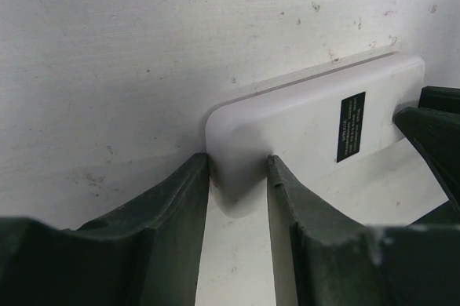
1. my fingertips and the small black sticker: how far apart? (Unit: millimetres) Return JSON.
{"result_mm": 64}
